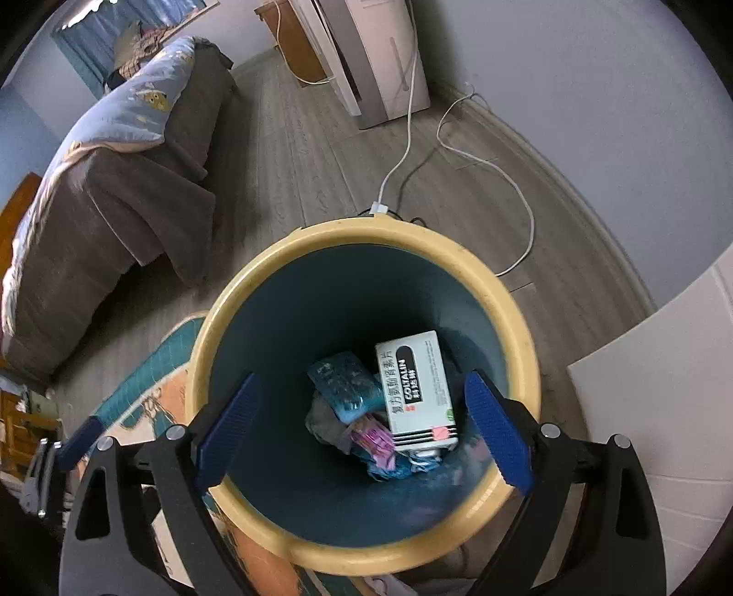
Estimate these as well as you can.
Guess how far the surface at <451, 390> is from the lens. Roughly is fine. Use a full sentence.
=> Looking through the camera, the surface at <451, 390> is about 29 cm away.
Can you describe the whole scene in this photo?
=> The camera looks down into a round bin with a yellowish rim and a dark blue-green inside, holding a white Coltalin box and some crumpled wrappers. Around it is a bedroom with a grey floor, a bed with a grey cover and blue bedding, and a white cable running along the floor. Black gripper fingers with blue pads reach in from the bottom of the view.
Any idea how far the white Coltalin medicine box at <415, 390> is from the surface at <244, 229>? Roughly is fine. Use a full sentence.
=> A straight line from the white Coltalin medicine box at <415, 390> to the surface at <244, 229> would be 60 cm long.
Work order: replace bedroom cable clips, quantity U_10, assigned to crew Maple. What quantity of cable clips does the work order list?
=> The work order lists a quantity of U_10 cable clips.
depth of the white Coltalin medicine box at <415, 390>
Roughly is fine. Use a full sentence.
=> The estimated depth of the white Coltalin medicine box at <415, 390> from the camera is 29 cm.
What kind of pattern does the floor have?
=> Grey wood-grain planks
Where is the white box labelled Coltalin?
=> It is inside the round bin, next to some crumpled wrappers.
